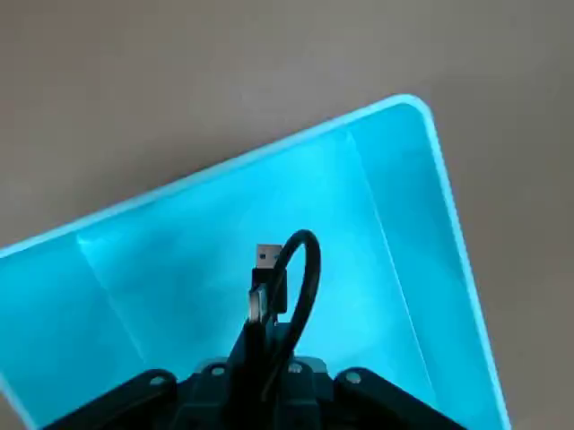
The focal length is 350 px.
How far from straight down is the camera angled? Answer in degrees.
13

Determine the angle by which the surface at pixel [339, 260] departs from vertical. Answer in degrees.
89

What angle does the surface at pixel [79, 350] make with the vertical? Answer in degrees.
4

